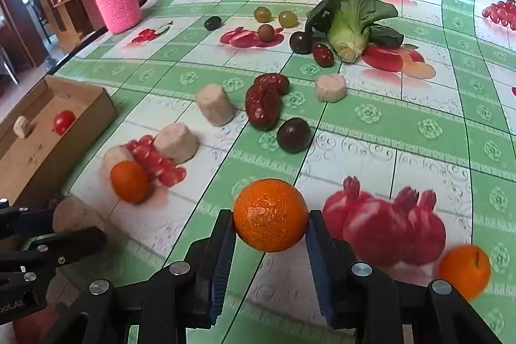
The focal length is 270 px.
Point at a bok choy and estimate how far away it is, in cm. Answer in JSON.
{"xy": [349, 24], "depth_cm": 26.1}
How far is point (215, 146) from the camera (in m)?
0.217
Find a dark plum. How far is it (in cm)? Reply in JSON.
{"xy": [294, 135], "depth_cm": 19.3}
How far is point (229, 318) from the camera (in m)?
0.133
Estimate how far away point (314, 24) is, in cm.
27.6
